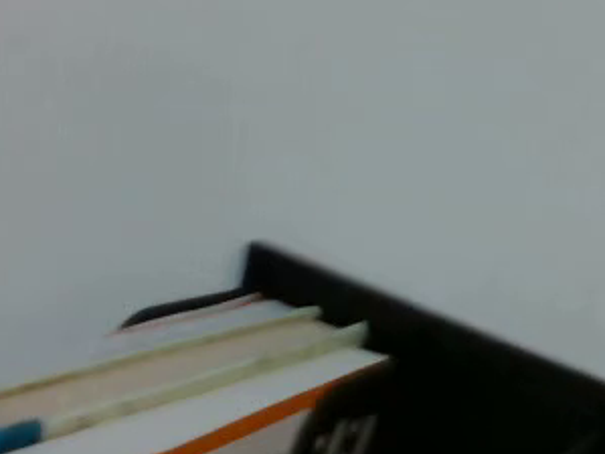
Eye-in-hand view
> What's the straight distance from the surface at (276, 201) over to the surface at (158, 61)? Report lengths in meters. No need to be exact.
Around 0.08 metres, point to point.
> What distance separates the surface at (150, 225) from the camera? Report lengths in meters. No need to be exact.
It's 0.53 metres away.
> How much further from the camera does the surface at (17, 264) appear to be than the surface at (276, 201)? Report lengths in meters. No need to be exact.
Looks like 0.08 metres.
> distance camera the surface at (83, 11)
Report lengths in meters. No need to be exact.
Roughly 0.53 metres.
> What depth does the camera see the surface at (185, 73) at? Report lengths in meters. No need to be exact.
0.51 metres, roughly.
